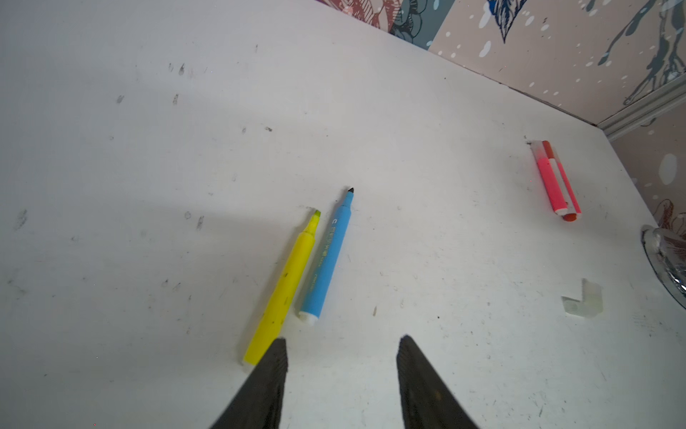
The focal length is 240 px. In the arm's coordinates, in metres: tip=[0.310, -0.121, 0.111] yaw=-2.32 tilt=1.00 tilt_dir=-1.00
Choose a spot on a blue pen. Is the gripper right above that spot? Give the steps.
Blue pen: pixel (311, 310)
Where the gripper would land: (289, 348)
Gap right in the picture ≈ 0.012 m
Gap up in the picture ≈ 0.024 m
Picture right, in the arm's axes = (cos(yaw), sin(yaw)) = (cos(-2.32), sin(-2.32)) = (-0.681, -0.732)
Picture up, in the arm's axes = (-sin(yaw), cos(yaw)) = (0.732, -0.681)
Move = gap right × picture right + gap up × picture up = 0.012 × (-0.681, -0.732) + 0.024 × (0.732, -0.681) = (0.009, -0.025) m
New position = tip + move = (0.310, -0.121) + (0.009, -0.025) = (0.319, -0.146) m
Distance to move = √(0.009² + (-0.025)²) = 0.027 m
Lined up (within 0.02 m)? 0.027 ≥ 0.02, so no
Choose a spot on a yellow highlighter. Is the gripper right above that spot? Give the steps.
Yellow highlighter: pixel (289, 279)
Where the gripper would land: (289, 348)
Gap right in the picture ≈ -0.006 m
Gap up in the picture ≈ 0.043 m
Picture right, in the arm's axes = (cos(yaw), sin(yaw)) = (cos(-2.32), sin(-2.32)) = (-0.681, -0.732)
Picture up, in the arm's axes = (-sin(yaw), cos(yaw)) = (0.732, -0.681)
Move = gap right × picture right + gap up × picture up = -0.006 × (-0.681, -0.732) + 0.043 × (0.732, -0.681) = (0.036, -0.025) m
New position = tip + move = (0.310, -0.121) + (0.036, -0.025) = (0.346, -0.146) m
Distance to move = √(0.036² + (-0.025)²) = 0.044 m
Lined up (within 0.02 m)? 0.044 ≥ 0.02, so no
